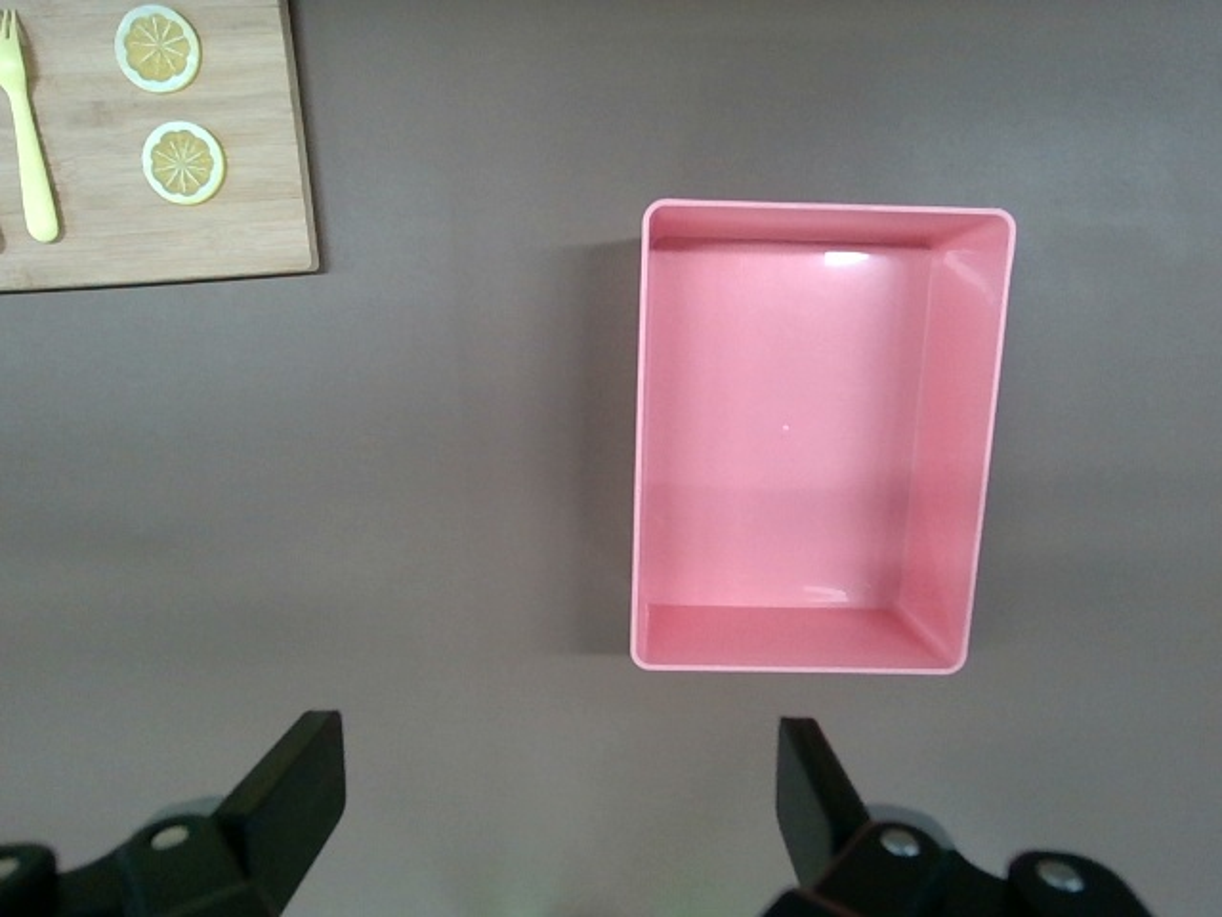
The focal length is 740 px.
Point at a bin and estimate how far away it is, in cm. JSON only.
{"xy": [969, 440], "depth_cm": 52.0}
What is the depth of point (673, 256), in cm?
57.0
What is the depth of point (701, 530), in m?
0.61
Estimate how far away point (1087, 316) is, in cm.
57.7
